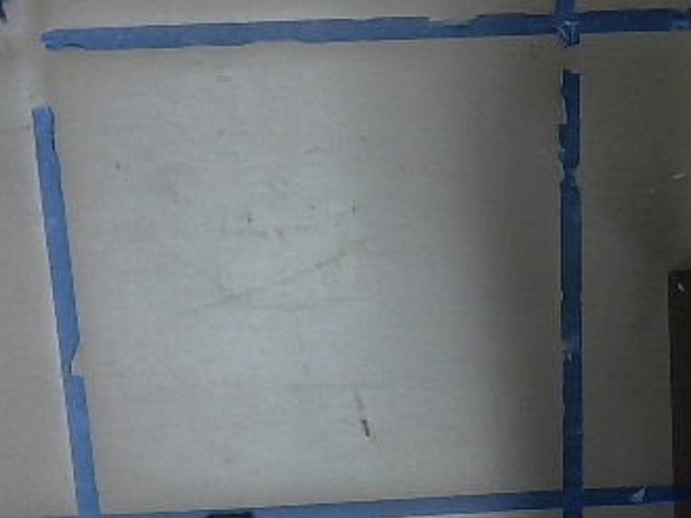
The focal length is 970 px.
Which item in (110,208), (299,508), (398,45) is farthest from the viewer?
(299,508)

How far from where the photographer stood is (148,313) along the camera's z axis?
484 millimetres

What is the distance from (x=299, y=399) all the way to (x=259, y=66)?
0.16 m

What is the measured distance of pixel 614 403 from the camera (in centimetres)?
47.8

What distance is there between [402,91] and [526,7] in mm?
69

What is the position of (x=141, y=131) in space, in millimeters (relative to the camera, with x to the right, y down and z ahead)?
(-93, -59, 460)

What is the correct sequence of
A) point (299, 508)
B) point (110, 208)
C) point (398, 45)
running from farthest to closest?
point (299, 508) > point (110, 208) > point (398, 45)

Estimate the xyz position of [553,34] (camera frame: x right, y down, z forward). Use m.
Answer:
(0.095, -0.103, 0.433)

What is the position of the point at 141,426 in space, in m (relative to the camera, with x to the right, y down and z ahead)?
(-0.098, 0.081, 0.500)

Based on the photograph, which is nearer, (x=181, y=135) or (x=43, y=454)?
(x=181, y=135)

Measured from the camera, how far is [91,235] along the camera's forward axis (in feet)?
1.56

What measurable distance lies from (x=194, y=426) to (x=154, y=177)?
125 mm

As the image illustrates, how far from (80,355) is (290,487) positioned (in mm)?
121

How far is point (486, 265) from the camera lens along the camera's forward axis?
46.4cm

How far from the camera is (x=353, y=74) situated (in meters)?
0.45

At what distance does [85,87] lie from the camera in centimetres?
45.7

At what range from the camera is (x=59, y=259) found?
0.48 meters

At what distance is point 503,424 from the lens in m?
0.49

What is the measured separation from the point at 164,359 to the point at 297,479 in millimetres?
89

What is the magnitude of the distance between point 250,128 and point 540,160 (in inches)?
5.34

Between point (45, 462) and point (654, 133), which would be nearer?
point (654, 133)

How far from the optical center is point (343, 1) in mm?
437

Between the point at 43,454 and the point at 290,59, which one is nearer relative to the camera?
the point at 290,59
